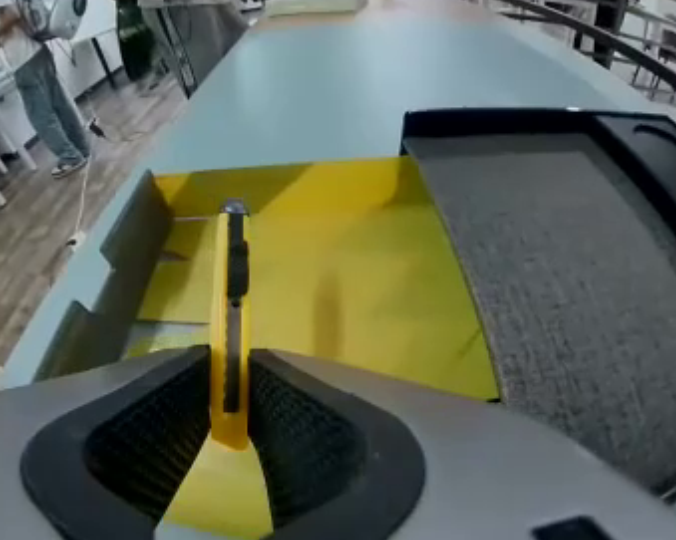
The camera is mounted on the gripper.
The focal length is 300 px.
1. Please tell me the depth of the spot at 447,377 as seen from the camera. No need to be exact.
The scene depth at the spot at 447,377 is 17 centimeters.
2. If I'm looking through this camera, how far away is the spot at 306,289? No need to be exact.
The camera sees the spot at 306,289 at a depth of 19 centimeters.
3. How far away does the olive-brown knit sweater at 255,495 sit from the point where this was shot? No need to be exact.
I don't see an olive-brown knit sweater.
